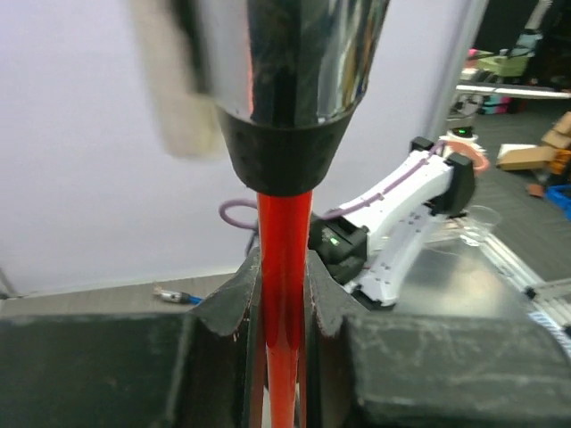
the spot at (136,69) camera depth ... 61cm.
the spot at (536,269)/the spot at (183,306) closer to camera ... The spot at (183,306).
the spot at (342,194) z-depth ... 91cm.
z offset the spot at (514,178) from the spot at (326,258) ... 261cm.
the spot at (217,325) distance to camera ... 7cm.
